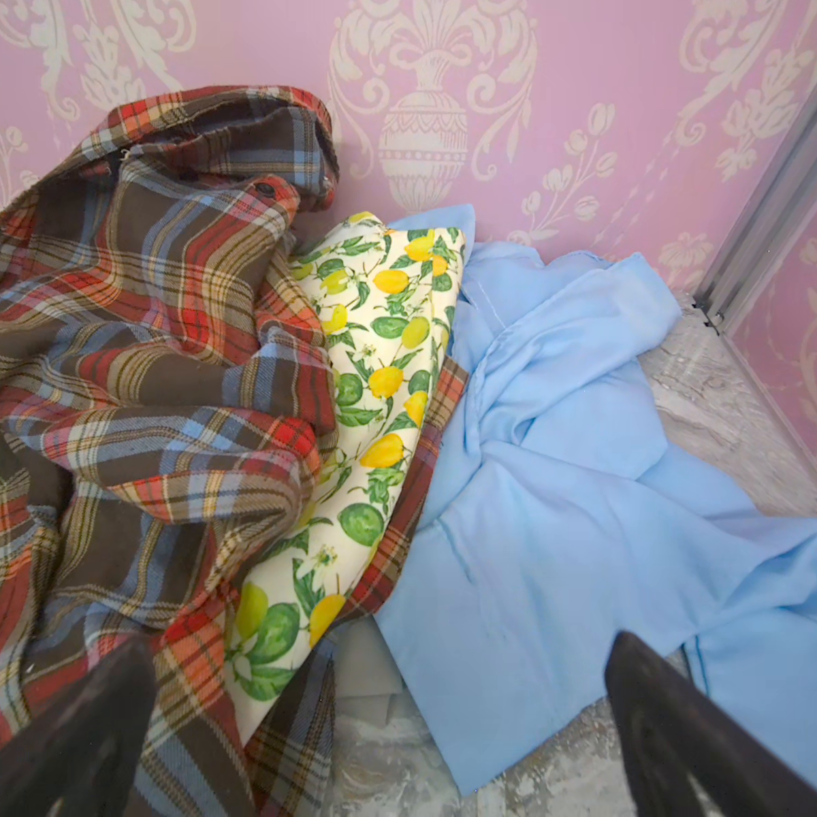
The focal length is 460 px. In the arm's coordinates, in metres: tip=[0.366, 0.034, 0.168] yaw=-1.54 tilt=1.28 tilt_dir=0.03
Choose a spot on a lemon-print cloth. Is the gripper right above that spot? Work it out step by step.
Lemon-print cloth: at (379, 276)
Where the gripper would land: (367, 795)
Error right in the picture ~ 0.008 m
Error up in the picture ~ 0.248 m
Picture right, in the arm's axes = (cos(yaw), sin(yaw)) = (cos(-1.54), sin(-1.54)) = (0.031, -1.000)
Picture up, in the arm's axes = (-sin(yaw), cos(yaw)) = (1.000, 0.031)
Move = error right * picture right + error up * picture up = 0.008 * (0.031, -1.000) + 0.248 * (1.000, 0.031) = (0.248, 0.000) m
Target = tip + move = (0.366, 0.034) + (0.248, 0.000) = (0.614, 0.034) m
Length of the move = sqrt(0.248**2 + 0.000**2) = 0.248 m
Lined up (within 0.02 m)? 0.248 >= 0.02, so no
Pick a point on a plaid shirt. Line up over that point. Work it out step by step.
Plaid shirt: at (138, 381)
Where the gripper would land: (367, 795)
Error right in the picture ~ -0.109 m
Error up in the picture ~ 0.130 m
Picture right, in the arm's axes = (cos(yaw), sin(yaw)) = (cos(-1.54), sin(-1.54)) = (0.031, -1.000)
Picture up, in the arm's axes = (-sin(yaw), cos(yaw)) = (1.000, 0.031)
Move = error right * picture right + error up * picture up = -0.109 * (0.031, -1.000) + 0.130 * (1.000, 0.031) = (0.127, 0.113) m
Target = tip + move = (0.366, 0.034) + (0.127, 0.113) = (0.493, 0.147) m
Length of the move = sqrt(0.127**2 + 0.113**2) = 0.170 m
Lined up before moving (within 0.02 m)? 0.170 >= 0.02, so no
